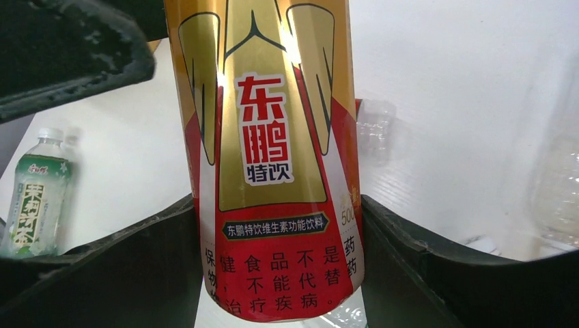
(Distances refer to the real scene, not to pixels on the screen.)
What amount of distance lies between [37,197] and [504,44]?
63.2 centimetres

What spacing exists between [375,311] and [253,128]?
8.3cm

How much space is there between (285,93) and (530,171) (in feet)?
1.043

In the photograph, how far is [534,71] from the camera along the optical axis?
30.3 centimetres

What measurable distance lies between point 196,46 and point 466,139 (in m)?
0.313

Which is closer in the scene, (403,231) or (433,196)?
(403,231)

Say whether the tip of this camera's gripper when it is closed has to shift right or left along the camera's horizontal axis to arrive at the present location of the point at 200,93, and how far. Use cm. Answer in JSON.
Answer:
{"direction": "left", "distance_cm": 2.5}

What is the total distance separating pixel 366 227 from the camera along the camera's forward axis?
0.386 ft

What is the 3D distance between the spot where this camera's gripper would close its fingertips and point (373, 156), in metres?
0.217

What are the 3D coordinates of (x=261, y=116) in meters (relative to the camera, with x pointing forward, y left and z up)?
(0.090, 0.008, 0.014)

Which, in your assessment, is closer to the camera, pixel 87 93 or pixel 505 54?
pixel 87 93

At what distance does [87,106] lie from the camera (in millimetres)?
491

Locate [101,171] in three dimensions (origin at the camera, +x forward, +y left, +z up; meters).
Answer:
(0.459, 0.292, -0.013)

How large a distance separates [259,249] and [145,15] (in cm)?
11.8

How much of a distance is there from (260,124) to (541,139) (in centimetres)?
33.2

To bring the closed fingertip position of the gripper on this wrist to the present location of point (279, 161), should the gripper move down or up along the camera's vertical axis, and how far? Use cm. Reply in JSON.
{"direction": "up", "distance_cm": 1.9}

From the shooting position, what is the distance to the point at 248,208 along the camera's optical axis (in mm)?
95

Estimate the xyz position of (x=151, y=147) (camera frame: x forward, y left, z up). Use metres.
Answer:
(0.437, 0.203, 0.023)

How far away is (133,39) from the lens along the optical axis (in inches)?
2.58

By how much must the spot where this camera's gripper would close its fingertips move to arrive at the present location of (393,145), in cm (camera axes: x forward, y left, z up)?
(18.5, -12.3, 3.7)

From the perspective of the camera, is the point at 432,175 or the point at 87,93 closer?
the point at 87,93

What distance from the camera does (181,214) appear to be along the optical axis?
10.6 centimetres

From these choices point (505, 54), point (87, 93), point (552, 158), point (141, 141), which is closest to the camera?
point (87, 93)

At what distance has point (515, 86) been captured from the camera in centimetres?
30.6

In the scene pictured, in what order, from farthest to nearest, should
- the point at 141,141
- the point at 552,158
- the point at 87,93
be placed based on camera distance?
the point at 141,141
the point at 552,158
the point at 87,93

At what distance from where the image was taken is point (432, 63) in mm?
335

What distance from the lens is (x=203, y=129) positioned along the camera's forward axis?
9.4 centimetres
